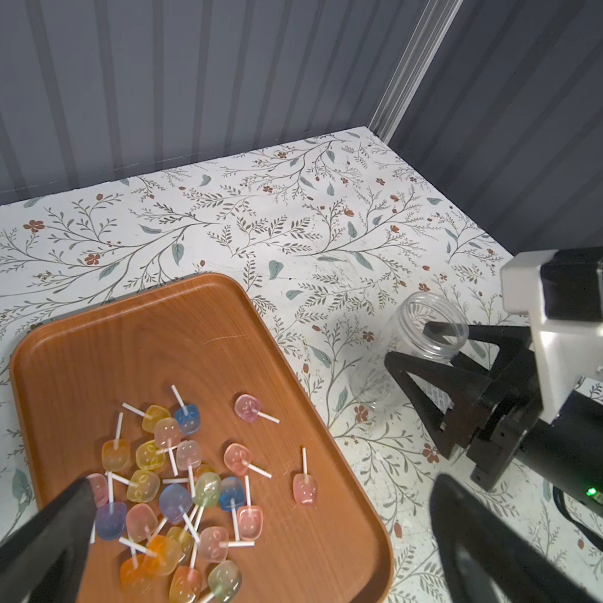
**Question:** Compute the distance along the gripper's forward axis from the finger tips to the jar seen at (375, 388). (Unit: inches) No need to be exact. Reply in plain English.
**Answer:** In the pointing direction, the distance still to close between the jaws and the jar seen at (375, 388) is 9 inches.

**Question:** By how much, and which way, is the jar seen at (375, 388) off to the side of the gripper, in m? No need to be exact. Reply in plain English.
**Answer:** The lateral move that lines the hand up with the jar seen at (375, 388) is 0.12 metres right.

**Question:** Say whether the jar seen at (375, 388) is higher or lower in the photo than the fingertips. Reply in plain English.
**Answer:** In the photo, the jar seen at (375, 388) appears higher than the fingertips.

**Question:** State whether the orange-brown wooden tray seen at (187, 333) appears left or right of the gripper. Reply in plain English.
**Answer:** Horizontally, the orange-brown wooden tray seen at (187, 333) is offset from the gripper to the left.

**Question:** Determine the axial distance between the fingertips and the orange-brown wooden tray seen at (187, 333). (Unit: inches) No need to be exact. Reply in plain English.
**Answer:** In the gripper's forward direction, the gap from the tips to the orange-brown wooden tray seen at (187, 333) measures 9 inches.

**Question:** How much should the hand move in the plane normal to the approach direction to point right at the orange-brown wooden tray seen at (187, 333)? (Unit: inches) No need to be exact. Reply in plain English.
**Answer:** To line the gripper up with the orange-brown wooden tray seen at (187, 333) in its own frame, it should move 3 inches left and 4 inches down.

